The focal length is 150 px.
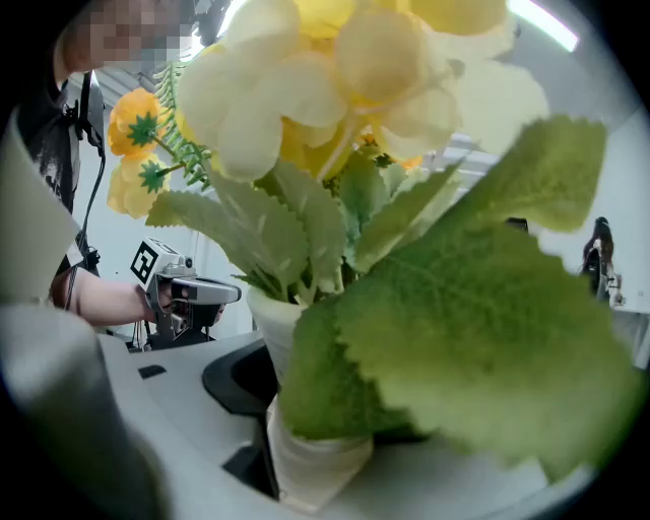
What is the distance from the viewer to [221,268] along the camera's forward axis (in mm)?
1741

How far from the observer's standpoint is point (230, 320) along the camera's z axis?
5.592 ft
